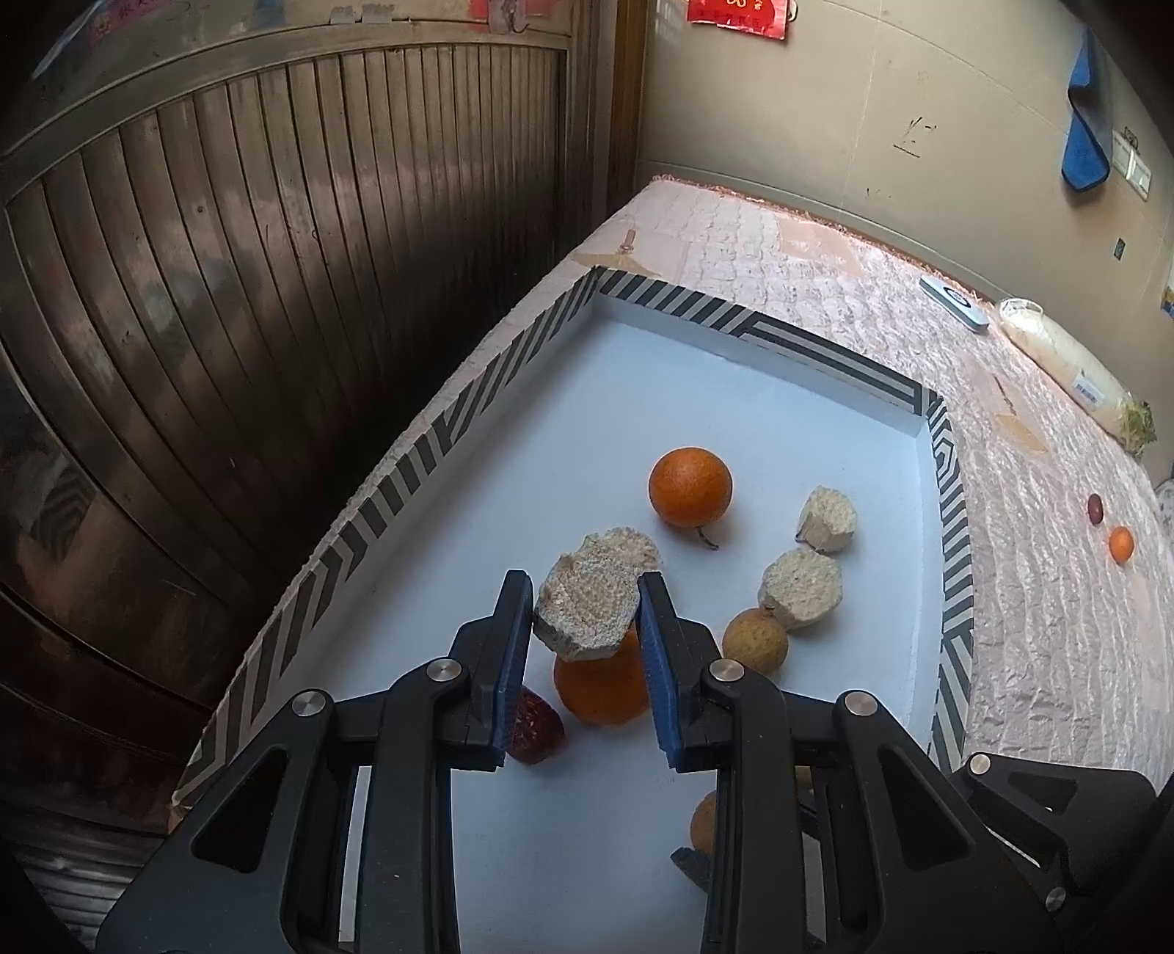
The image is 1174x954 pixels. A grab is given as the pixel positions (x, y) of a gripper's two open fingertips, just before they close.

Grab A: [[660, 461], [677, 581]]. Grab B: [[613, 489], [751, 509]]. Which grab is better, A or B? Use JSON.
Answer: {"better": "B", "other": "blocked"}

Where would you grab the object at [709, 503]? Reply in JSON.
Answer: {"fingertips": [[619, 513], [741, 495]]}

